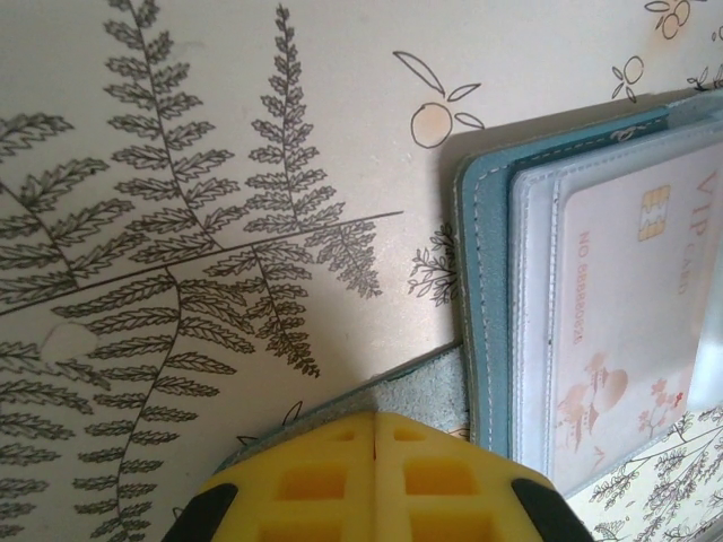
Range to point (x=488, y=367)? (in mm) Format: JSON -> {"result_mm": 95}
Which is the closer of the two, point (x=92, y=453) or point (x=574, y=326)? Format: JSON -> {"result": "point (x=92, y=453)"}
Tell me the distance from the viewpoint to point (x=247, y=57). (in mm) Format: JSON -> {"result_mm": 62}
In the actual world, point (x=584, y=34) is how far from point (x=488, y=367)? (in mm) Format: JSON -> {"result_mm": 70}
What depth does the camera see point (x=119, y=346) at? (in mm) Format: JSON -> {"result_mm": 67}
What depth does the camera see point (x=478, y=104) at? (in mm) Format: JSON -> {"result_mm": 81}
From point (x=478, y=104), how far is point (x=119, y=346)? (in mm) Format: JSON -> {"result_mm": 74}
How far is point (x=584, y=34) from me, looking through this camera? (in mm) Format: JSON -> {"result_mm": 86}
